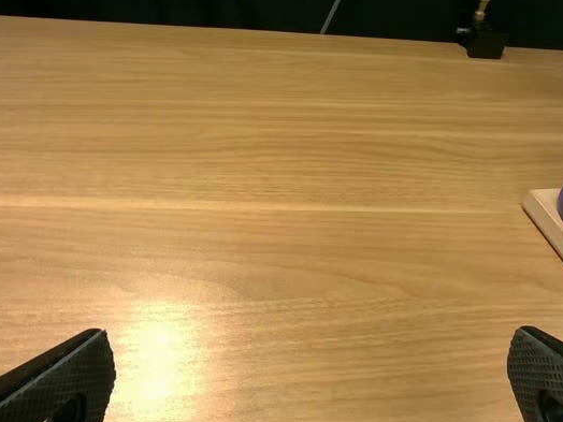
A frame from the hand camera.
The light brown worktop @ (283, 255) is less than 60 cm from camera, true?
Yep

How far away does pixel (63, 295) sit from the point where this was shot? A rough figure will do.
About 25 cm from the camera.

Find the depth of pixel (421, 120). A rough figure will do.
Somewhere near 42 cm.

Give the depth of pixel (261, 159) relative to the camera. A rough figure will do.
About 36 cm.

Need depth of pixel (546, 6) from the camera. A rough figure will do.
Estimated at 57 cm.

